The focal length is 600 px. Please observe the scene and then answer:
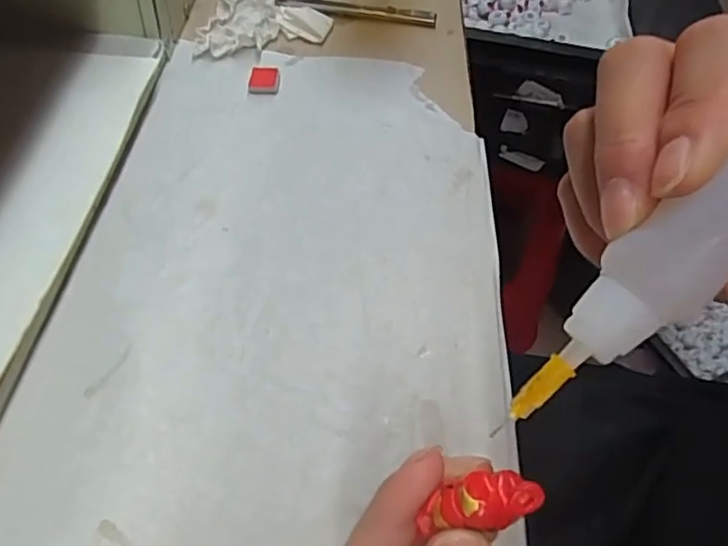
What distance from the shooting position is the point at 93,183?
0.315 m

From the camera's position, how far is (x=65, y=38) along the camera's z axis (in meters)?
0.373

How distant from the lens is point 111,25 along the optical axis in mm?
370

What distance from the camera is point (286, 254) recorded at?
30.8 centimetres

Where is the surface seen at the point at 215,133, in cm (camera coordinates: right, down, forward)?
(-9.2, -8.7, 36.6)

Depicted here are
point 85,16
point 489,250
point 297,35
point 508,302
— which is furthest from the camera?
point 508,302

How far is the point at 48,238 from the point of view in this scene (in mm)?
287

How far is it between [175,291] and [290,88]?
17.2 centimetres

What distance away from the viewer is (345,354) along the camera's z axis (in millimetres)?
275

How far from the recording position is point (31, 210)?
299 mm

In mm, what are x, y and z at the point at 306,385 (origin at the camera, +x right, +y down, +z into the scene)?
(-25, 49, 265)

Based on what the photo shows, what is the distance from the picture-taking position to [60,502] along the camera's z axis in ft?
0.747

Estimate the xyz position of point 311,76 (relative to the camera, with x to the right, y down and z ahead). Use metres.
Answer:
(-0.036, -0.133, 0.398)

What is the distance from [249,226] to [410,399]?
0.127 m

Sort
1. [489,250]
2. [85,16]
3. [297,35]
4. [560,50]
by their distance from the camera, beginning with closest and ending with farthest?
1. [489,250]
2. [85,16]
3. [297,35]
4. [560,50]

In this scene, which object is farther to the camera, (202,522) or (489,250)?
(489,250)

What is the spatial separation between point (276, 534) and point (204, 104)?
265 mm

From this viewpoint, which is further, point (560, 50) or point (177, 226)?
point (560, 50)

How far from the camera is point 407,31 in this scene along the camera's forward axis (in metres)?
0.452

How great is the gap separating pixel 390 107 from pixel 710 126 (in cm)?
27.3

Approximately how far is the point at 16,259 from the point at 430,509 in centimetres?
22.3

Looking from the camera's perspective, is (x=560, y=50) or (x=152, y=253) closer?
(x=152, y=253)

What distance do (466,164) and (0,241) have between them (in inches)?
9.94
